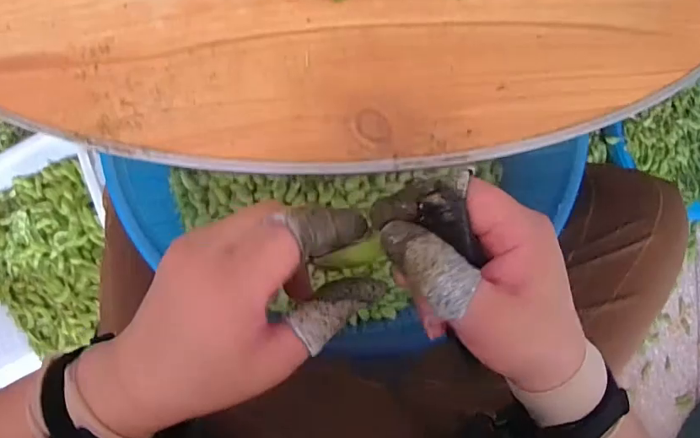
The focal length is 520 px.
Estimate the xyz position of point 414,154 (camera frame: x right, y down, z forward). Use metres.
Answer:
(0.034, -0.034, 0.272)

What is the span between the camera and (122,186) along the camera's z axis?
40.8 centimetres

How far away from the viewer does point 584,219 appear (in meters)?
0.46

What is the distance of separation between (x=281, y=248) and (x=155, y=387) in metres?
0.08

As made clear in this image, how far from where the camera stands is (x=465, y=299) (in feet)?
0.72

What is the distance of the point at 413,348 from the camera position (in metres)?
0.34

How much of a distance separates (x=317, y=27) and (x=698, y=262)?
1.25 metres

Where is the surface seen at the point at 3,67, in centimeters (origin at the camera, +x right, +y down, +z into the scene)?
(-21.3, -8.8, 25.9)

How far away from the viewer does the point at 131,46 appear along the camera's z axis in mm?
263

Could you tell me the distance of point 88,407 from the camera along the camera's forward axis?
8.44 inches

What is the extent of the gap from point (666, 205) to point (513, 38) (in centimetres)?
29.1

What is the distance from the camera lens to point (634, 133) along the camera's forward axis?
922mm

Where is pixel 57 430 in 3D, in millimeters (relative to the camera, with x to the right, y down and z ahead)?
(-144, 116, 221)

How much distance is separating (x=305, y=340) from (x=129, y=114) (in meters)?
0.15

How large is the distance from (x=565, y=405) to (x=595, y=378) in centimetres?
2.2

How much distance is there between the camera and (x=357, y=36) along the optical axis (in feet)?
0.89

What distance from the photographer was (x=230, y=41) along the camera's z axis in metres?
0.27
